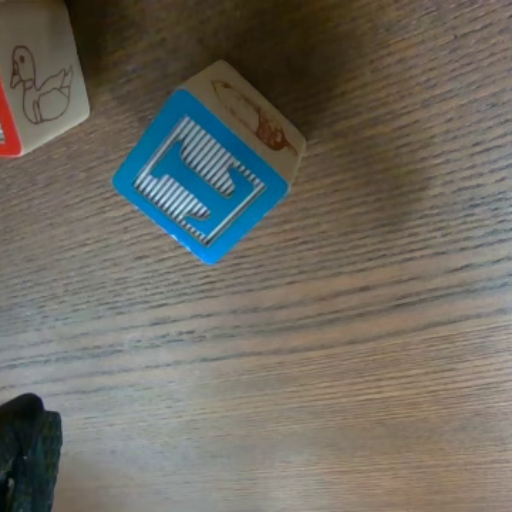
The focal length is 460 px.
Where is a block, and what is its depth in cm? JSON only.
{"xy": [208, 171], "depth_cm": 9.6}
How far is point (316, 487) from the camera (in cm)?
20.6
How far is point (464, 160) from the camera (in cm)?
11.6
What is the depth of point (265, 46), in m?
0.111
